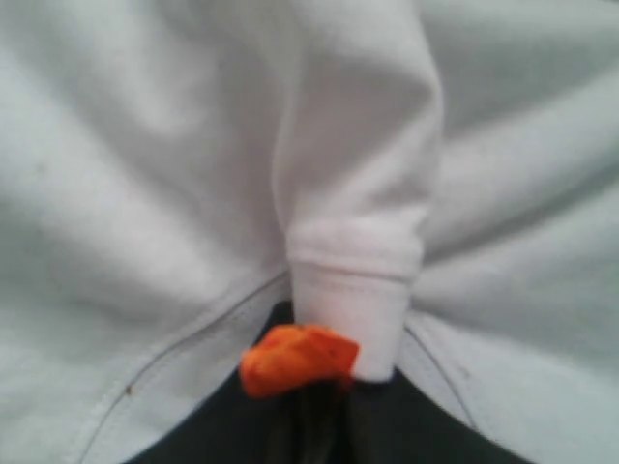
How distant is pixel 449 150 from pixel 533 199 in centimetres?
2.3

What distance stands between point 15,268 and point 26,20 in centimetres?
5.7

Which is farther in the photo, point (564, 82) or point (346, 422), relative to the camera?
point (564, 82)

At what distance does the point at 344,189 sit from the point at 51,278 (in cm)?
7.3

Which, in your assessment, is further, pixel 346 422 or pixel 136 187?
pixel 136 187

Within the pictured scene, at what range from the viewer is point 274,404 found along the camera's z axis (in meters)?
0.073

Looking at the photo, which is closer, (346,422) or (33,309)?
(346,422)

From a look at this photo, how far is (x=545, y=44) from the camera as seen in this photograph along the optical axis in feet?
0.359

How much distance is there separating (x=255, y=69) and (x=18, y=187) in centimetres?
6.0

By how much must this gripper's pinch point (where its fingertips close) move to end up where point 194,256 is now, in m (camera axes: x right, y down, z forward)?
(-0.029, -0.021, -0.003)

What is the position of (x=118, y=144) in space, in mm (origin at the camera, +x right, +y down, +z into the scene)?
(-45, -16, 113)

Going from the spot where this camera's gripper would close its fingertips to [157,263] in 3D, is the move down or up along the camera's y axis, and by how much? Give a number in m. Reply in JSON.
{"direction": "up", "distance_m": 0.019}

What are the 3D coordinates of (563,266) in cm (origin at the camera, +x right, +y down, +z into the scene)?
(6.4, 1.4, 12.1)

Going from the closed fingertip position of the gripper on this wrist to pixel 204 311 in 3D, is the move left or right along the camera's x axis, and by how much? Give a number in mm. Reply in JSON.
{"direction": "left", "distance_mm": 27}

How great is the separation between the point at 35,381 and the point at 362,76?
10.9 centimetres

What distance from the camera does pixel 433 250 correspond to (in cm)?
11.8

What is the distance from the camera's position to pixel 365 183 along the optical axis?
10.4 centimetres

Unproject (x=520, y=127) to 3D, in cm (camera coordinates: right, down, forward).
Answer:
(5.1, -2.0, 11.5)

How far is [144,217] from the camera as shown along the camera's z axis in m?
0.115

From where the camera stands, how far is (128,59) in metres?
0.110

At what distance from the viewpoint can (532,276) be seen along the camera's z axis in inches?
4.75

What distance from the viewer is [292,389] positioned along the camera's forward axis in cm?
7.8

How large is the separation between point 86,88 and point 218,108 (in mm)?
30

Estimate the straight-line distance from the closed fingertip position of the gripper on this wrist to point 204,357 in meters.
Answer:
0.028

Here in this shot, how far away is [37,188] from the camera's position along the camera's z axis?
0.357 ft
